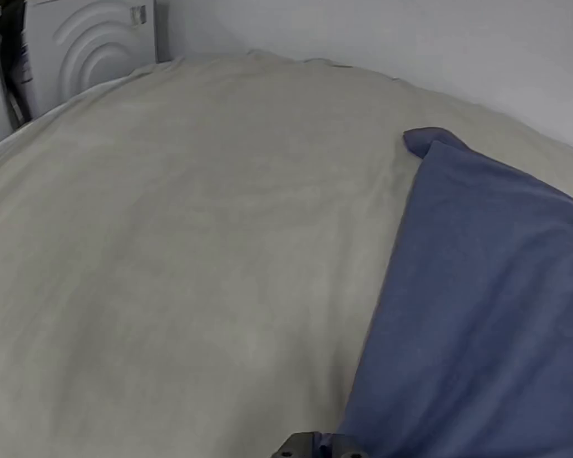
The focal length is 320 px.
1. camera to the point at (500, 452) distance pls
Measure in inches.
Maybe 4.4 inches.
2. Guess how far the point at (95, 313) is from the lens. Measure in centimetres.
The point at (95, 313) sits about 18.1 centimetres away.
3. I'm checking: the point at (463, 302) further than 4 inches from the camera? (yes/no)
yes
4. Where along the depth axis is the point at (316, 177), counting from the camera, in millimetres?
Its depth is about 309 millimetres.
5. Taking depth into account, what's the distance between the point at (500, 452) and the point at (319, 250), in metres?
approx 0.177 metres
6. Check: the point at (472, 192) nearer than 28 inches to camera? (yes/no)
yes
